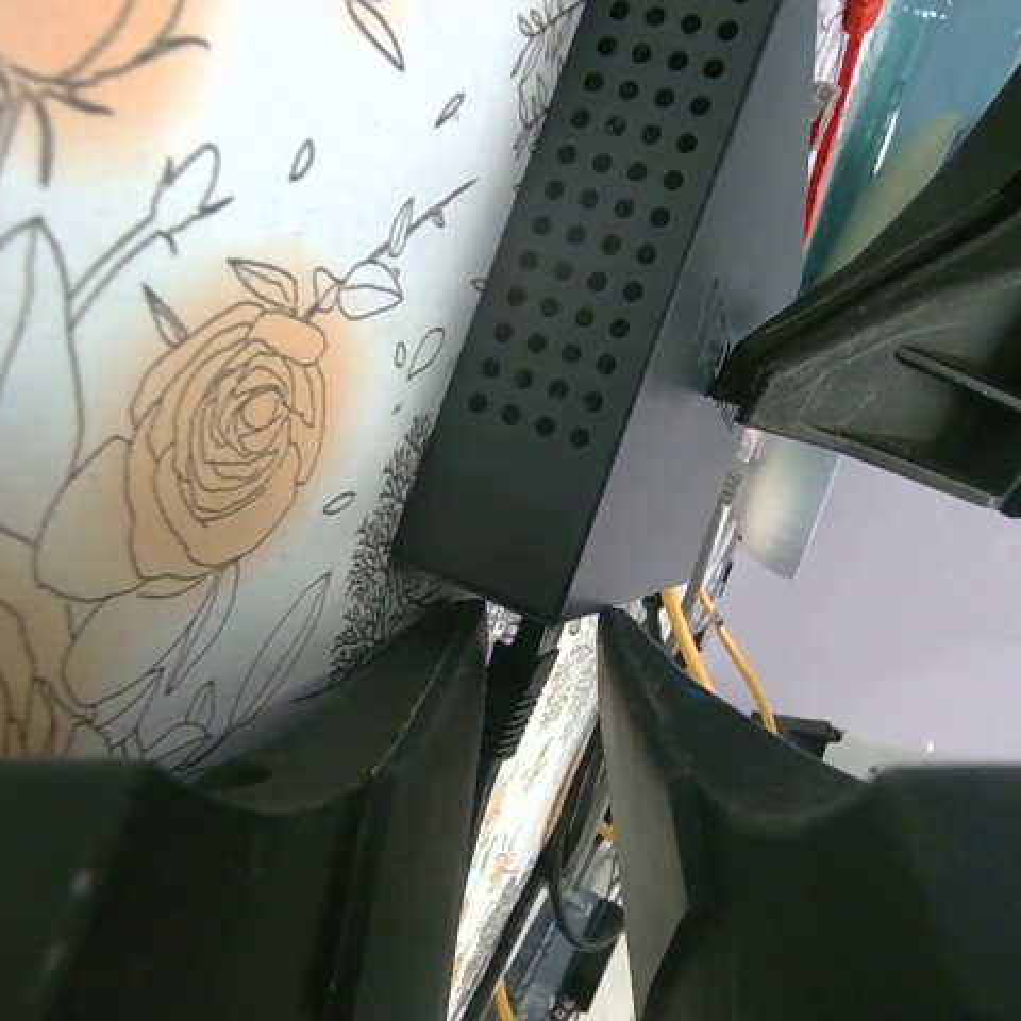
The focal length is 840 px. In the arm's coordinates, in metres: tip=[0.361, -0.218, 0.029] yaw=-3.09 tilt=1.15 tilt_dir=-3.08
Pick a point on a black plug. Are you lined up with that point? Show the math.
Black plug: pixel (513, 664)
Where the gripper would land, going straight down: (473, 595)
Gap right in the picture: about -0.011 m, ignoring height (the point only appears right of the landing spot because of the viewpoint)
Gap up in the picture: about 0.001 m
Picture right, in the arm's axes = (cos(yaw), sin(yaw)) = (cos(-3.09), sin(-3.09)) = (-0.999, -0.052)
Picture up, in the arm's axes = (-sin(yaw), cos(yaw)) = (0.052, -0.999)
Move = gap right * picture right + gap up * picture up = -0.011 * (-0.999, -0.052) + 0.001 * (0.052, -0.999) = (0.011, 0.000) m
Goal = tip + move = (0.361, -0.218) + (0.011, 0.000) = (0.372, -0.218) m
Length of the move = sqrt(0.011^2 + 0.000^2) = 0.011 m
Lined up (within 0.02 m)? 0.011 < 0.02, so yes
